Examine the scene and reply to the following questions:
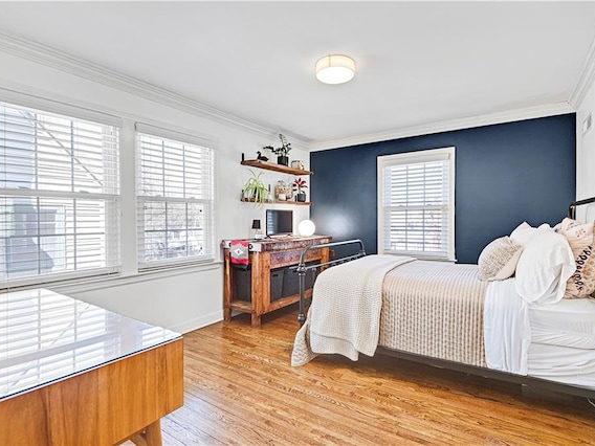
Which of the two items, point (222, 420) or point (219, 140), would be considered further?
point (219, 140)

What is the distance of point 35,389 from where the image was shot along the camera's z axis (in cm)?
78

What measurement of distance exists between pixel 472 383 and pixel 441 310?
2.17 feet

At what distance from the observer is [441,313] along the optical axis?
2.20 metres

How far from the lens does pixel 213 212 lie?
149 inches

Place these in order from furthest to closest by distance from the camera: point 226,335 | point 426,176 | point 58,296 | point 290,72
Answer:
1. point 426,176
2. point 226,335
3. point 290,72
4. point 58,296

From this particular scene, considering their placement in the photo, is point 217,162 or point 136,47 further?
point 217,162

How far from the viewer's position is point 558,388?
187 cm

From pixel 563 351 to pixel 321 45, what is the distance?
2.48 meters

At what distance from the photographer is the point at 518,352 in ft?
6.38

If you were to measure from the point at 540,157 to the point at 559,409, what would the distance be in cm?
268

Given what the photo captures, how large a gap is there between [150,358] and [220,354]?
2.09m

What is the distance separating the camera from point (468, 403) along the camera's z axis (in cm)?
208

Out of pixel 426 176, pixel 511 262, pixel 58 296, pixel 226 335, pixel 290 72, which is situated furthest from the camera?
pixel 426 176

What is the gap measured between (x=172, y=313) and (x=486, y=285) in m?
2.88

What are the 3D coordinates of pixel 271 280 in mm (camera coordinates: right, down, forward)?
(-295, 666, 3789)

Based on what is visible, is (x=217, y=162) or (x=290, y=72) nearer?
(x=290, y=72)

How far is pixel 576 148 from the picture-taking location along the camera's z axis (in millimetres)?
3286

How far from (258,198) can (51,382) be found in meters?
3.50

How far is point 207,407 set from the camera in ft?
6.86

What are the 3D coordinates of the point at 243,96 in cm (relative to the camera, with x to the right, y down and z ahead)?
(-54, -128, 329)

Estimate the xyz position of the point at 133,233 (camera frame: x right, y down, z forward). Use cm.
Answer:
(-150, 10, 303)

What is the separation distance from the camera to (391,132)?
449 centimetres
